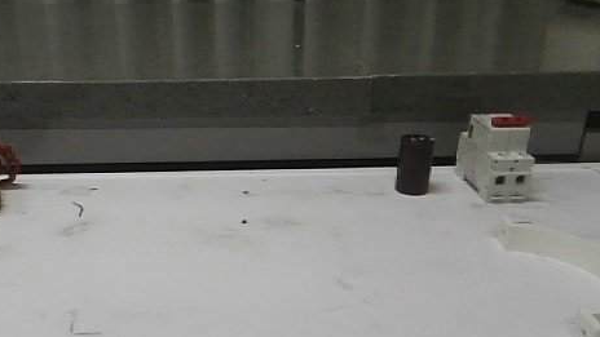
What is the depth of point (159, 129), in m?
0.654
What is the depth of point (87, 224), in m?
0.553
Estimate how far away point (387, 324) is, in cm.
40.9
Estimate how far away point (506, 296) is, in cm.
43.8
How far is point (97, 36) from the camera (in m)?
1.326
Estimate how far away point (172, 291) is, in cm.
45.1
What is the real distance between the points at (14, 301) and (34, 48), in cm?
100.6
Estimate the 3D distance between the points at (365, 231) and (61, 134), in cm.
32.0
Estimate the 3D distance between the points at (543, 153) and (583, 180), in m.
0.054
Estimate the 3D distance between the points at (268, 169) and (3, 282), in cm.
30.7
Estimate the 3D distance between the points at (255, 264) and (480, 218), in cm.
21.4
